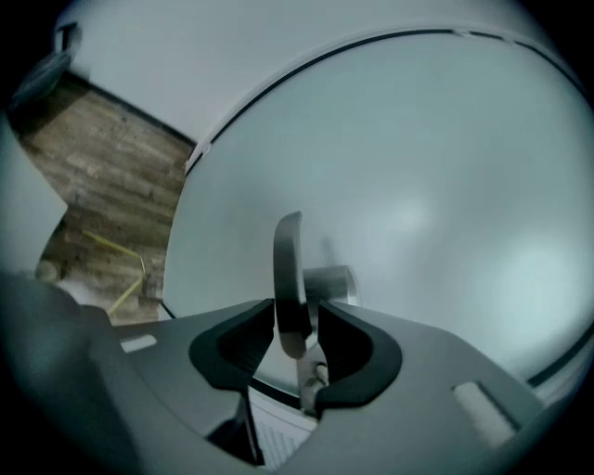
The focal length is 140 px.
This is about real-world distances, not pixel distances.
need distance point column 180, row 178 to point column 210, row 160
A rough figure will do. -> 451 millimeters
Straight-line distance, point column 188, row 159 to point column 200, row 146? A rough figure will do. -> 165 millimeters
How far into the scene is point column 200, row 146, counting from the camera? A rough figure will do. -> 667 millimeters
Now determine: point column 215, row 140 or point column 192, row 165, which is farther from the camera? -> point column 192, row 165
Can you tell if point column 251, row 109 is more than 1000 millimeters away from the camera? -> no
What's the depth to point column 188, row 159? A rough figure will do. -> 743 millimeters
